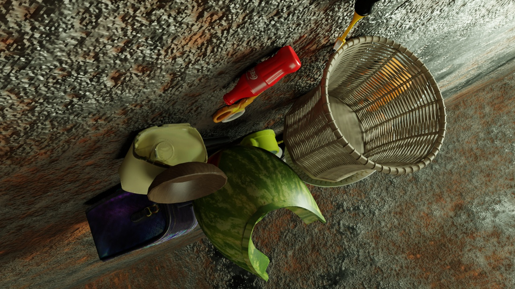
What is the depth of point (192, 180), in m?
0.528
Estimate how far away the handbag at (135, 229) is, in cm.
81.2
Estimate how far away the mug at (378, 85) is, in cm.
77.7
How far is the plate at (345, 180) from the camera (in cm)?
82.5
